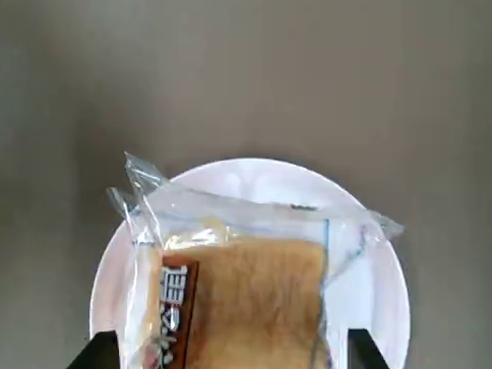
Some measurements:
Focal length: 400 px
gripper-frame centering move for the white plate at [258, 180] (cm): right 1 / up 5
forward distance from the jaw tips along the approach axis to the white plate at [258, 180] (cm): 9
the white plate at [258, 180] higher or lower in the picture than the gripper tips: higher
